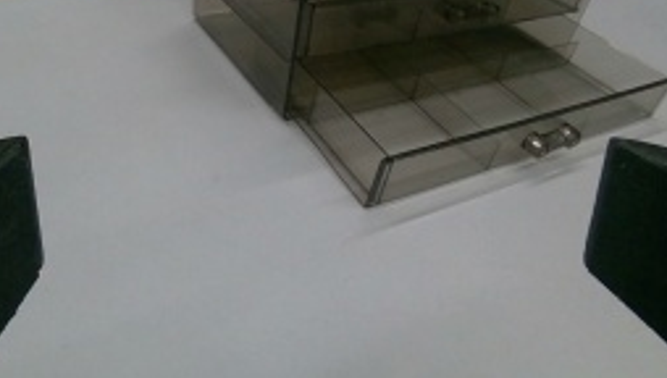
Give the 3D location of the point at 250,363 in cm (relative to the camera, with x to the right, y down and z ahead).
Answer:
(-2.9, 6.1, 20.2)

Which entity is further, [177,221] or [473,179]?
[473,179]

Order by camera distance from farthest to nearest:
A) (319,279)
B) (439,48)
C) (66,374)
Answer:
(439,48) → (319,279) → (66,374)

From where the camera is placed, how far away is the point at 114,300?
0.21 m

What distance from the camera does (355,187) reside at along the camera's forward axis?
27.9 cm

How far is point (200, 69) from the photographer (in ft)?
1.12

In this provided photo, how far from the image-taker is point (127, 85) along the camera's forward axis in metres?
0.31

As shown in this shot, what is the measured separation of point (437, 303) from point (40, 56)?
0.865 feet

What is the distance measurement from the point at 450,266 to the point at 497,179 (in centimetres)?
7.5

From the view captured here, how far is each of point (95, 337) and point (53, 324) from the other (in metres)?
0.02

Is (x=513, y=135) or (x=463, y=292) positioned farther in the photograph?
(x=513, y=135)

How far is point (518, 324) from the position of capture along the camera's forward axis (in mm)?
239

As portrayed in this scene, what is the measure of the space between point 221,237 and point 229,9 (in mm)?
162

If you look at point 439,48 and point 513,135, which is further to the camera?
point 439,48

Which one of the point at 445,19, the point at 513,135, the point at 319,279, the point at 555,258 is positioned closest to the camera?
the point at 319,279

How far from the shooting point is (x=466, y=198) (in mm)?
293

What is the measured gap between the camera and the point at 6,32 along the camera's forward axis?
0.34m

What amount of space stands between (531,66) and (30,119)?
0.33 m

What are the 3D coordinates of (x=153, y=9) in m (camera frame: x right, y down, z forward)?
(-0.128, -0.128, 0.389)

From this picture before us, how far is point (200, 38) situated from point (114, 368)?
0.797 ft

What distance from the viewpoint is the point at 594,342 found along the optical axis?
0.786 feet

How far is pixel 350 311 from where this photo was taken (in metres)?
0.23

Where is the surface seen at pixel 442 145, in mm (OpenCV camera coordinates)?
(51, -21, 275)
